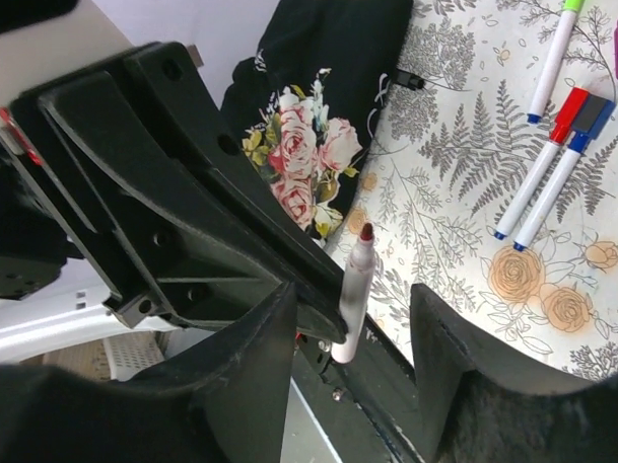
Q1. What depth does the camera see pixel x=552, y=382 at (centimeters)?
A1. Somewhere near 6.1cm.

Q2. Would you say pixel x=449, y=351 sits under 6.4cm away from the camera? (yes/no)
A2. no

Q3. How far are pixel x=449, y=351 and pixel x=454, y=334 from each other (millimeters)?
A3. About 9mm apart.

